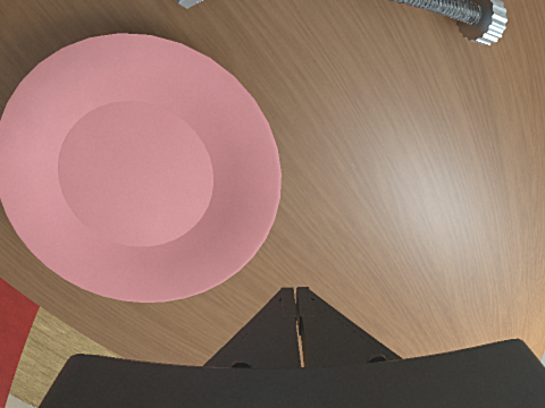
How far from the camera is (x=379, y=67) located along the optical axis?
19.8 cm

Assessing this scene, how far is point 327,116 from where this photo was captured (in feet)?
0.690

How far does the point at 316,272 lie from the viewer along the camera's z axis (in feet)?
0.929

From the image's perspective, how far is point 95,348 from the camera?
155.0 centimetres

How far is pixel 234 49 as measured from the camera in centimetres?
17.8

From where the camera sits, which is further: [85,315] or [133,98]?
[85,315]

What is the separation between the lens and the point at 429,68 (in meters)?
0.203

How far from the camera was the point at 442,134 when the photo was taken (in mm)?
232

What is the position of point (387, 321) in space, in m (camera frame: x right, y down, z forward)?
(0.133, 0.135, 0.349)

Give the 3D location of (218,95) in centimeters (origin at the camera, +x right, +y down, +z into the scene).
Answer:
(-3.0, -6.0, 17.5)

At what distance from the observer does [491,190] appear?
10.82 inches

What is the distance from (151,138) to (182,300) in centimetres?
15.0

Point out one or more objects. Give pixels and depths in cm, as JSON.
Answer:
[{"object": "plate", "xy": [137, 168], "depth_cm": 20.1}]

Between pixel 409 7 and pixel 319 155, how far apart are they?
4.76 inches

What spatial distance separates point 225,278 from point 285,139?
4.26 inches

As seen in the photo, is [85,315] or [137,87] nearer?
[137,87]

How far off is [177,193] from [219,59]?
92mm
